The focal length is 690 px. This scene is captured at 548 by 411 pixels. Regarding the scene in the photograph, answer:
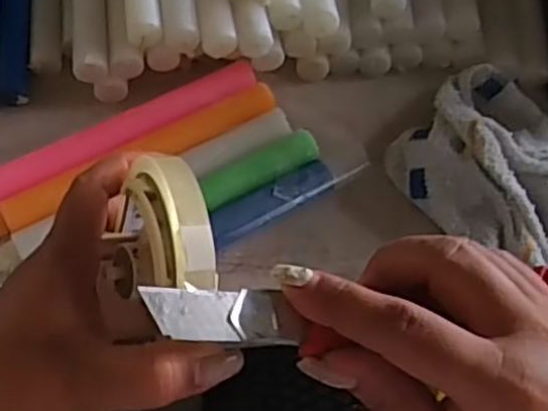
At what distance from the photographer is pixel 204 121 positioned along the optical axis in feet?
1.441

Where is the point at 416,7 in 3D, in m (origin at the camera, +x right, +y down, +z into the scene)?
(0.099, -0.140, 0.502)

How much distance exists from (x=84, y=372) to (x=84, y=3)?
0.311 m

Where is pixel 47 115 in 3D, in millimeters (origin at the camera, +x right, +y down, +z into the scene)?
(-152, -61, 452)

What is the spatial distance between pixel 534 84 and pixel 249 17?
0.214 metres

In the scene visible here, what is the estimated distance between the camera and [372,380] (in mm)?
249

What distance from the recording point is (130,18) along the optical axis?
0.437m

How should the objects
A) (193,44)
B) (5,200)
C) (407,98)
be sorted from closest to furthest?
1. (5,200)
2. (193,44)
3. (407,98)

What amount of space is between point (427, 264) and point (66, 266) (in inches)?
5.23

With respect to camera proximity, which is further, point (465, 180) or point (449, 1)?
point (449, 1)

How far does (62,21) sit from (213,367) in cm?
32.8

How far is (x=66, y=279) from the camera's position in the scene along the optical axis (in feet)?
0.843

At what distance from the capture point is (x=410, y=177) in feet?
1.462

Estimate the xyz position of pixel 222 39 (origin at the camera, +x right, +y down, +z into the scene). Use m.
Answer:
(-0.033, -0.105, 0.437)

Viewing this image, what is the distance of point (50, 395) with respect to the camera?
0.757ft

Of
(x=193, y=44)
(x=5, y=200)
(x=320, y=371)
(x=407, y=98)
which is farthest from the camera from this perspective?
(x=407, y=98)

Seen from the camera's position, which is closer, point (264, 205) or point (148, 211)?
point (148, 211)

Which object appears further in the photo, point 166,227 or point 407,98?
point 407,98

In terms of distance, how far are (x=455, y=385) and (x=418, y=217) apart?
0.219 m

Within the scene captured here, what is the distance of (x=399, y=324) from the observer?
0.233 meters

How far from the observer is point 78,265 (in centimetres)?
26.4

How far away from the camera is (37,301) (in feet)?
0.828

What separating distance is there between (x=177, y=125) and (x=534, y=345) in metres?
0.263
